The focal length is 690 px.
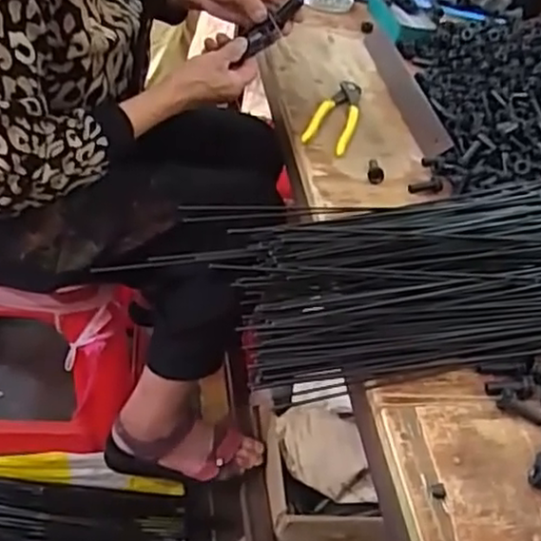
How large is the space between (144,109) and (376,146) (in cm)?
27.2

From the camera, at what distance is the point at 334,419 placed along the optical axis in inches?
41.76

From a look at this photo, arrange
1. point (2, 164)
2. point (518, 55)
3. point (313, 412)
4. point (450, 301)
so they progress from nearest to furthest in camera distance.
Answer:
point (450, 301) < point (2, 164) < point (518, 55) < point (313, 412)

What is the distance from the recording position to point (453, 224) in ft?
2.122

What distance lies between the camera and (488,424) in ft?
1.749

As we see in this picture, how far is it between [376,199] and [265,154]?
0.248 meters

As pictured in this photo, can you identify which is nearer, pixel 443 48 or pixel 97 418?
pixel 443 48

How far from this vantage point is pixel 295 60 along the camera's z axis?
0.935 m

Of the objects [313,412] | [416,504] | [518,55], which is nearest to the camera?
[416,504]

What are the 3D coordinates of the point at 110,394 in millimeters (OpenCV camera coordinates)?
(-261, 203, 1141)

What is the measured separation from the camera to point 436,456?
0.506 metres

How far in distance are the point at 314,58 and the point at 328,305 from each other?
480 mm

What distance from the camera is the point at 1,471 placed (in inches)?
45.46

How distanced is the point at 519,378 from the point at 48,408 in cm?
104.6

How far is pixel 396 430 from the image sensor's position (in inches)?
20.32

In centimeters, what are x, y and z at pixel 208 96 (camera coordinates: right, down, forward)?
(-7.4, -20.8, 82.7)

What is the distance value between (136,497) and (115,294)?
392mm

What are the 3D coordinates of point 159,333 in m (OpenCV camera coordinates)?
(-0.149, 0.085, 0.934)

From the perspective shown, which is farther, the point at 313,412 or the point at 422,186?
the point at 313,412

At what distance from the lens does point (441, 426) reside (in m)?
0.525

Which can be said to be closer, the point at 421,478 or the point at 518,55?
the point at 421,478

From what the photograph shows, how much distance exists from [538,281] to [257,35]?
480 mm

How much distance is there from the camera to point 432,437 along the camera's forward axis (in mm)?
517
